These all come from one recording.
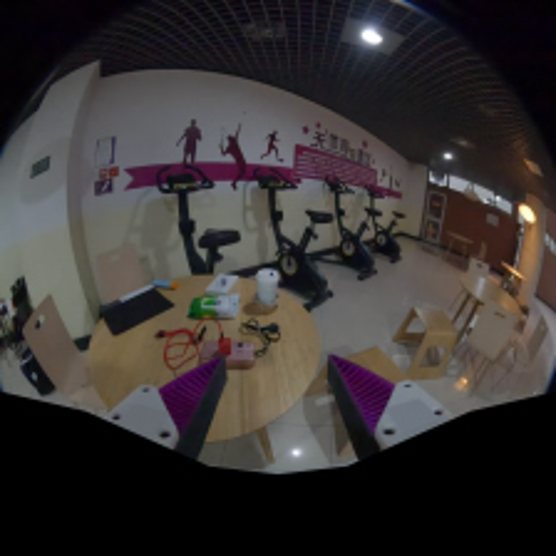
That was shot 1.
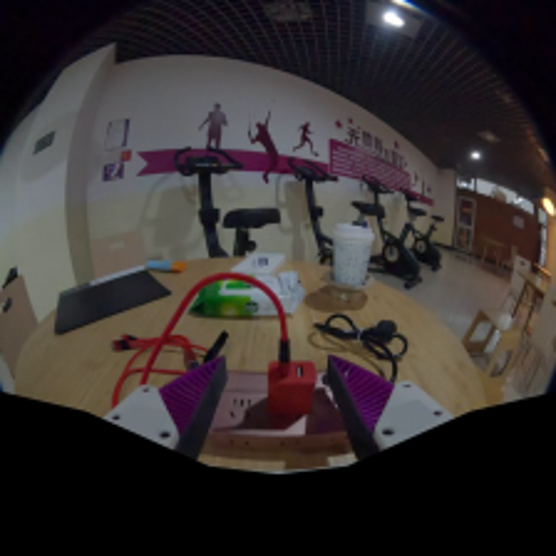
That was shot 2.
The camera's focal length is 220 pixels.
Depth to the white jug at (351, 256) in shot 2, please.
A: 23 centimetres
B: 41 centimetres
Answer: B
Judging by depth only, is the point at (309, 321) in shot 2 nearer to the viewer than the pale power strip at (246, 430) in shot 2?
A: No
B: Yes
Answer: A
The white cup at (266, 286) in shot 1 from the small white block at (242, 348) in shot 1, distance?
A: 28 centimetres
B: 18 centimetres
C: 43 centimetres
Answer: A
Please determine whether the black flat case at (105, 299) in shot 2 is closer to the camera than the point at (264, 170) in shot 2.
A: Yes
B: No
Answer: A
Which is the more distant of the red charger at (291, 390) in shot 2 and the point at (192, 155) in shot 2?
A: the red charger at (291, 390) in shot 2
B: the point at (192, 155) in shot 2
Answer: B
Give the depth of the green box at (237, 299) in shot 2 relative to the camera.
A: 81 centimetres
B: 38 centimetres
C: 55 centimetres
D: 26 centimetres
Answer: B
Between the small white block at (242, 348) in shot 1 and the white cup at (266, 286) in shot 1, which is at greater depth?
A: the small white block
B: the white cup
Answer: B
